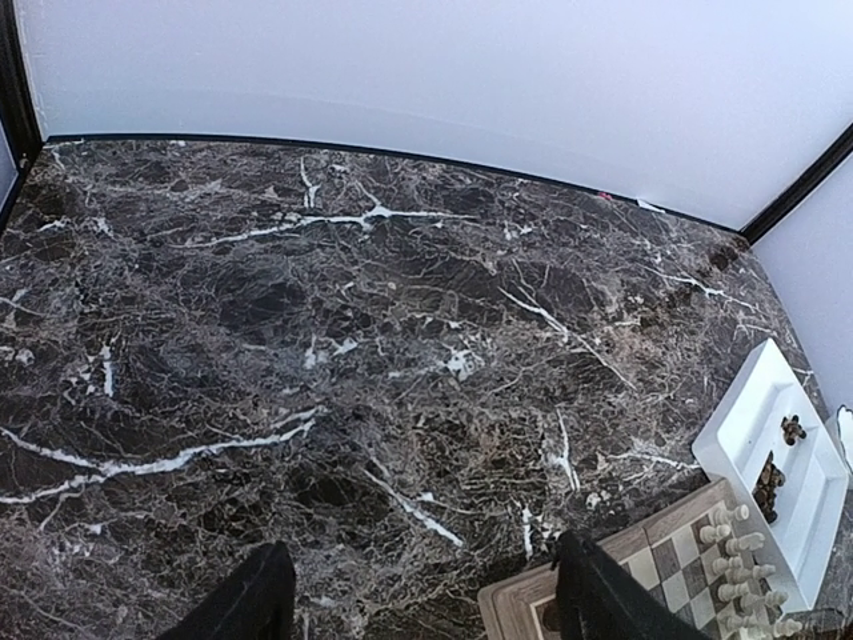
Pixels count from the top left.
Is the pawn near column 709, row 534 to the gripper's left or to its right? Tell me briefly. Going by the photo, right.
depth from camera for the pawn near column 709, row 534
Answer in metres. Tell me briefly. Estimated at 0.318 m.
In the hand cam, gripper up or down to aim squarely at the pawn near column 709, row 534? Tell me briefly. Move the hand down.
